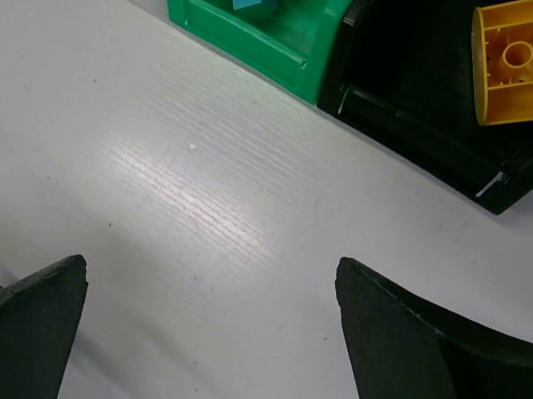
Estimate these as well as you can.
Query: If I crop the image to keep only what lies right of the gripper, will the yellow lego located at 514,33 still be in the crop?
Result: Yes
Query: Suppose the yellow lego located at 514,33 was the goal and the gripper had been traveling to the right as the camera sees it. Has it overshot or stopped short?
Result: Stopped short
